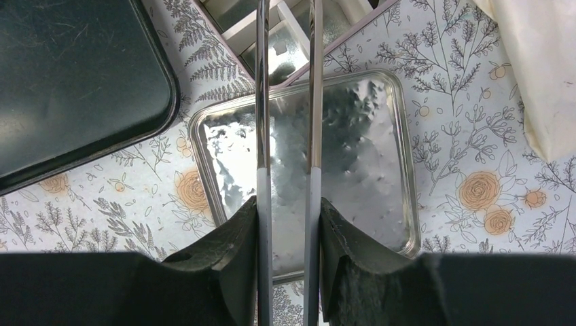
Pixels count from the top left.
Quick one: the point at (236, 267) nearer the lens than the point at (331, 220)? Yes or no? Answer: yes
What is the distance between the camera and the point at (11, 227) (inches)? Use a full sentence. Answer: The depth of the point at (11, 227) is 11.5 in.
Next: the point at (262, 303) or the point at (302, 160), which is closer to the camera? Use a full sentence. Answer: The nearer to the camera, of the point at (262, 303) and the point at (302, 160), is the point at (262, 303).
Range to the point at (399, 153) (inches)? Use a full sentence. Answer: From the viewpoint of this photo, the point at (399, 153) is 10.5 in away.
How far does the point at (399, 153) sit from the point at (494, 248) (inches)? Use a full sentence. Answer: The actual distance between the point at (494, 248) and the point at (399, 153) is close to 5.7 in.
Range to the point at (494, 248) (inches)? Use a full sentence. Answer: The photo places the point at (494, 248) at a depth of 11.6 in.
